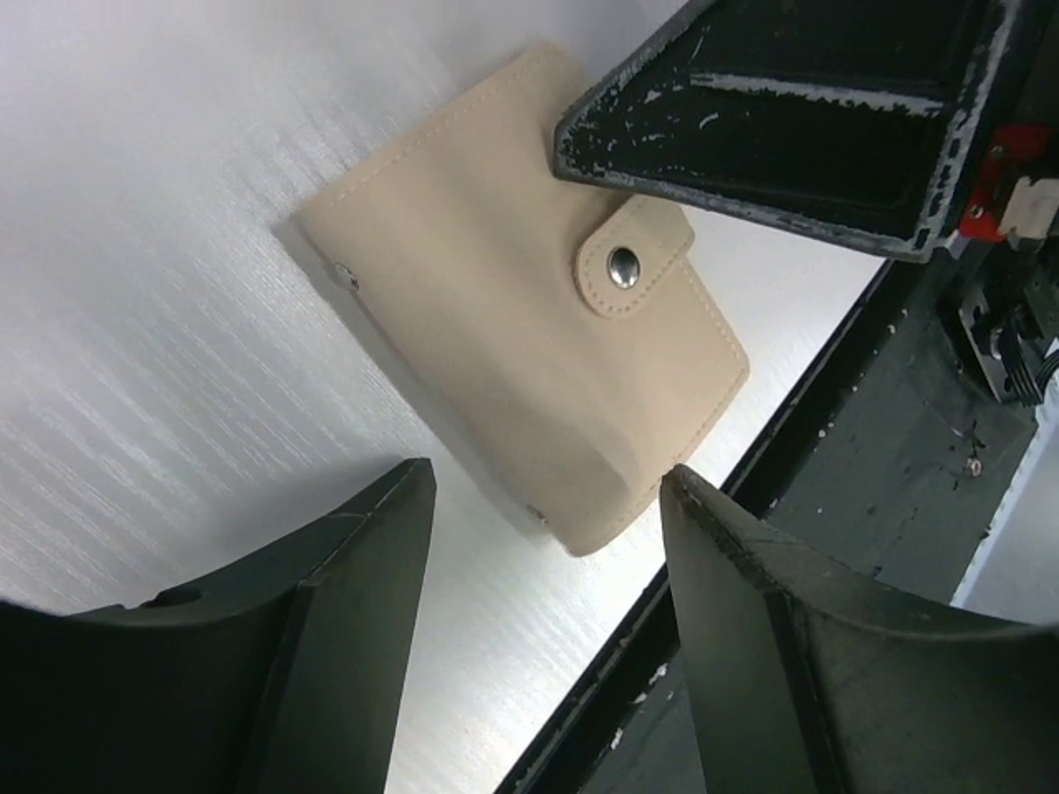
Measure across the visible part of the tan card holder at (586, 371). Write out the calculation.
True span ~ 10.8 cm
Edges: (422, 126), (683, 459)
Apparent span = sqrt((683 - 422)**2 + (459 - 126)**2) = 423 px
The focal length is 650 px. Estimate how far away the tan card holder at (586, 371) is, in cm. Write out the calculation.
Distance from the camera = focal length * true span / apparent span = 650 * 10.8 / 423 = 16.6 cm
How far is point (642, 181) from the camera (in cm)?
13.8
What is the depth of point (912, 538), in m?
0.256
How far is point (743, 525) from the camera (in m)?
0.106
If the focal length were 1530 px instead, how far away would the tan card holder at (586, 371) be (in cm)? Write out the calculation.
Distance from the camera = focal length * true span / apparent span = 1530 * 10.8 / 423 = 39.1 cm
